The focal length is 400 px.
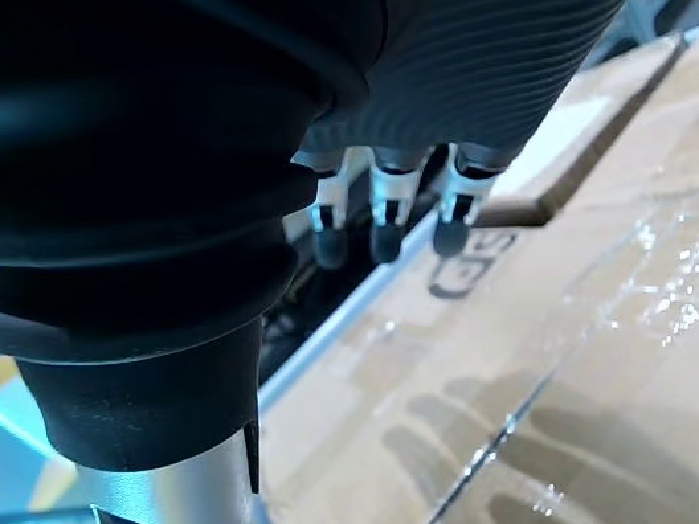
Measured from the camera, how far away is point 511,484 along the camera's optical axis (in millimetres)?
146

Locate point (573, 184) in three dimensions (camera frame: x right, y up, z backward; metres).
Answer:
(0.185, 0.062, -0.342)

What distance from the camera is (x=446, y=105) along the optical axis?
0.083 m

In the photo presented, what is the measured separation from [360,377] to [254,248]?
0.879 ft

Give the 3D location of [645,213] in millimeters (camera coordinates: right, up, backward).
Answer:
(162, 26, -227)

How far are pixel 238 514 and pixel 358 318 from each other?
0.337 m

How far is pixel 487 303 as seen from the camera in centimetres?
27.0

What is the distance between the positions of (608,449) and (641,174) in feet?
0.651

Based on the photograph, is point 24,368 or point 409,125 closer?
point 24,368

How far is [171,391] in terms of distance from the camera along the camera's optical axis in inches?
2.33

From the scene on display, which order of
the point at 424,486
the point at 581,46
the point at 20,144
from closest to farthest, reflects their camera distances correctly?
the point at 20,144 → the point at 581,46 → the point at 424,486

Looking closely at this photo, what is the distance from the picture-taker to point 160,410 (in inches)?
2.35

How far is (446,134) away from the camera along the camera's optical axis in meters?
0.094

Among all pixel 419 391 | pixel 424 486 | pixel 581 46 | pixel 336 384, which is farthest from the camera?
pixel 336 384

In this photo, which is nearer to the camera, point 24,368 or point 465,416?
point 24,368

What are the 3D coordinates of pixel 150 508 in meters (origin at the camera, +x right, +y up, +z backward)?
(-0.035, -0.043, -0.065)

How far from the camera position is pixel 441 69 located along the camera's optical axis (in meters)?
0.074

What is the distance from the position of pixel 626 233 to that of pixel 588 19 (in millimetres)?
193

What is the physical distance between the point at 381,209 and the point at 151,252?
12.0 cm

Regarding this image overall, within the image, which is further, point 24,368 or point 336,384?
point 336,384

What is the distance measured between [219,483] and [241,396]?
0.019 meters

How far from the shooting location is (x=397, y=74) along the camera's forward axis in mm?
75

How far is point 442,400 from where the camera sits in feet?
0.720
